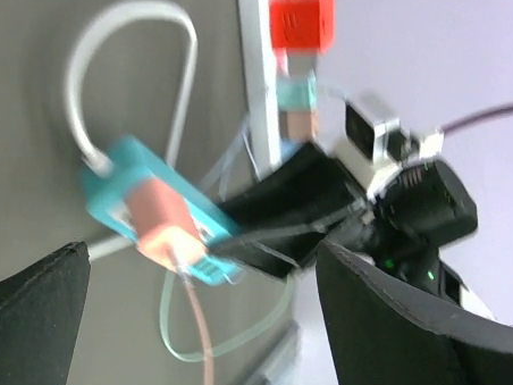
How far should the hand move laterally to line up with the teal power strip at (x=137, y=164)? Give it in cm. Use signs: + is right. -3.8
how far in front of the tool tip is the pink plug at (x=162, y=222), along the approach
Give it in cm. 6.4
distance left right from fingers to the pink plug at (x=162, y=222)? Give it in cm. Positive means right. -2.1
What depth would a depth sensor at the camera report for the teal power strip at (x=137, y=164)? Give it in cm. 27.1
